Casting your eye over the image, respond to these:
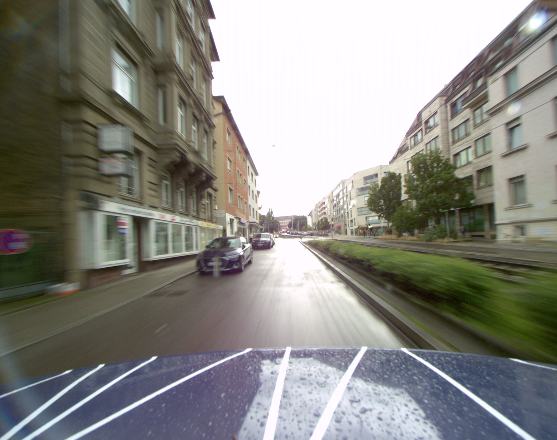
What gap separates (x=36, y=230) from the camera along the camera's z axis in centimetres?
666

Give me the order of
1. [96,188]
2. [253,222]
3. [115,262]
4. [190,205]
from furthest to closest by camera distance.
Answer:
[253,222] > [190,205] > [115,262] > [96,188]

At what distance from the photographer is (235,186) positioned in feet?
85.2

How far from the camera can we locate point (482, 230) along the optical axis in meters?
23.4

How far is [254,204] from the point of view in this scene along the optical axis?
1559 inches

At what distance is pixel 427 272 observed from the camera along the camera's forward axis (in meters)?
3.92

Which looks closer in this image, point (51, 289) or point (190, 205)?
point (51, 289)

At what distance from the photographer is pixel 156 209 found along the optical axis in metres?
10.2

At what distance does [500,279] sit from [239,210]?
2369 cm

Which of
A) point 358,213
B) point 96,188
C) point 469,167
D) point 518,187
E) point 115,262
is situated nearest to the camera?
point 96,188

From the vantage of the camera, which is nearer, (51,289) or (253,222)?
(51,289)

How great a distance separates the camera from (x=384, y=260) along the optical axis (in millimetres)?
5736

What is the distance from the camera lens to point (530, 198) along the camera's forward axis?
15.0m

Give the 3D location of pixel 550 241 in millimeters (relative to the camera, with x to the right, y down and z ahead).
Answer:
(17770, 1416, 13667)

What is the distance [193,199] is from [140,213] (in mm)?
6642

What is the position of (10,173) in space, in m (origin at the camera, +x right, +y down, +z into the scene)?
(-7.61, -1.29, 6.90)

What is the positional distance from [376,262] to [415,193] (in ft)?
76.0

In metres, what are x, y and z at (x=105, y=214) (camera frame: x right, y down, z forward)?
(-5.10, -0.14, 6.94)

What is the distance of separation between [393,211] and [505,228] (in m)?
17.0

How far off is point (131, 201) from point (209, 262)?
392cm

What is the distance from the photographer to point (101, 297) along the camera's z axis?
20.5 ft

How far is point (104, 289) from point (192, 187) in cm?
768
